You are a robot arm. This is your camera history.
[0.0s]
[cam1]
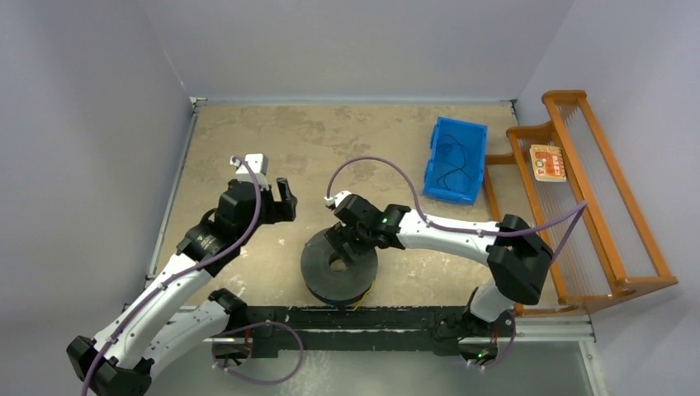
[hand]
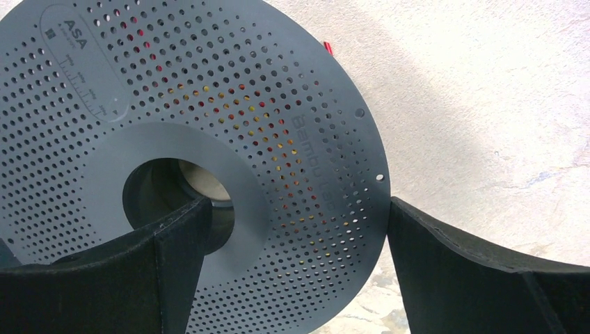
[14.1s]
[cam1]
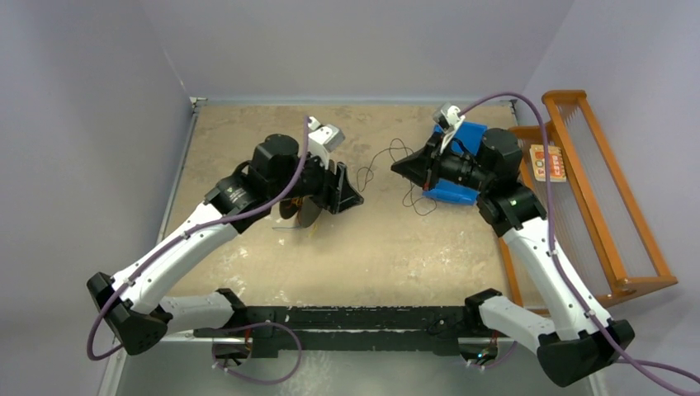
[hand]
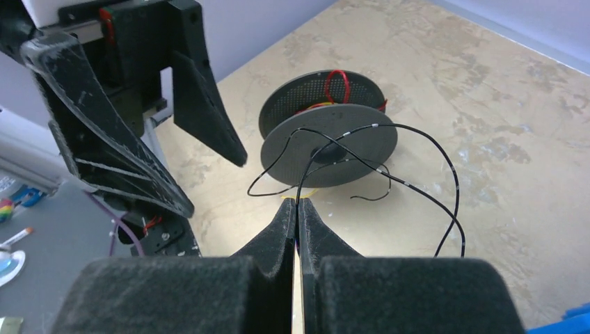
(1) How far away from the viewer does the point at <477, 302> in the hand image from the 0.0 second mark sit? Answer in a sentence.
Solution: The photo places the point at <477, 302> in the hand image from the 0.0 second mark at a depth of 0.072 meters.
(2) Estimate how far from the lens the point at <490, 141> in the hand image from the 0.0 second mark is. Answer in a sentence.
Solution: The scene depth at the point at <490, 141> in the hand image from the 0.0 second mark is 0.188 meters.
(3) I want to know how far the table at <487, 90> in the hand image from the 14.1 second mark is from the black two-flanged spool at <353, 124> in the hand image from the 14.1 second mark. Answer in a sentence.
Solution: As the crow flies, the table at <487, 90> in the hand image from the 14.1 second mark to the black two-flanged spool at <353, 124> in the hand image from the 14.1 second mark is 0.305 meters.
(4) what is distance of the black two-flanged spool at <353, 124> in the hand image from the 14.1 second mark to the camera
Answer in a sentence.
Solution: The z-distance from the camera to the black two-flanged spool at <353, 124> in the hand image from the 14.1 second mark is 0.388 meters.
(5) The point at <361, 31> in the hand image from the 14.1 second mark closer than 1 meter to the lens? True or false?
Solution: True
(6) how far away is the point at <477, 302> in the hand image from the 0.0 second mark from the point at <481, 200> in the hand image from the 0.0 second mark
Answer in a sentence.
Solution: The direct distance between the point at <481, 200> in the hand image from the 0.0 second mark and the point at <477, 302> in the hand image from the 0.0 second mark works out to 0.156 meters.
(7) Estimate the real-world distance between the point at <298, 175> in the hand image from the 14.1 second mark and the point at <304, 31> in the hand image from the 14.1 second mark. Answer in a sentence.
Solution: Measured in 3D, the distance from the point at <298, 175> in the hand image from the 14.1 second mark to the point at <304, 31> in the hand image from the 14.1 second mark is 0.466 meters.
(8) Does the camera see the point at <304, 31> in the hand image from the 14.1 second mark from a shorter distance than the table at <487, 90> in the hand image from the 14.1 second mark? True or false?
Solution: False
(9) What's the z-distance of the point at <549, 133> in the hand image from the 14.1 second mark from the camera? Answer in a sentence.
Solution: The camera is separated from the point at <549, 133> in the hand image from the 14.1 second mark by 0.458 meters.
